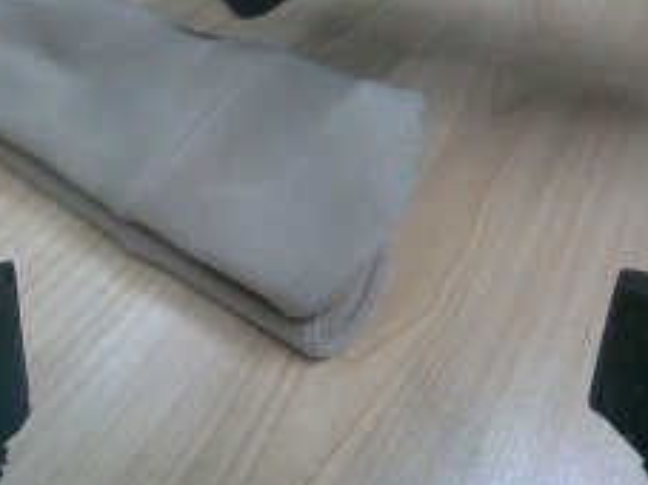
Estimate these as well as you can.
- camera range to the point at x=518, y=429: 15 cm
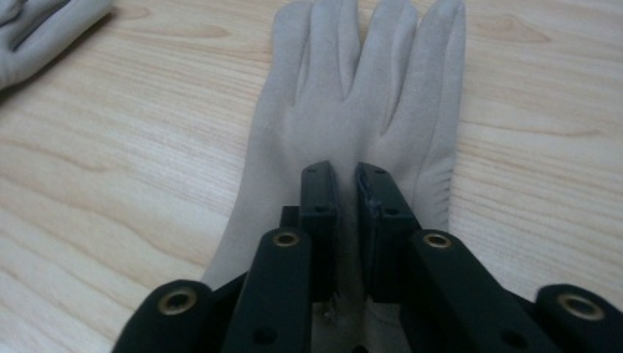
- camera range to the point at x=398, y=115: 13 cm
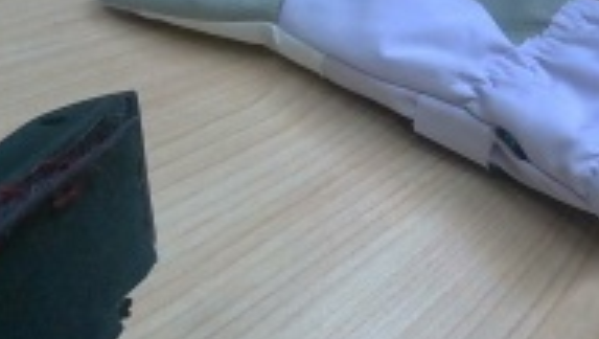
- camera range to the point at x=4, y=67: 26 cm
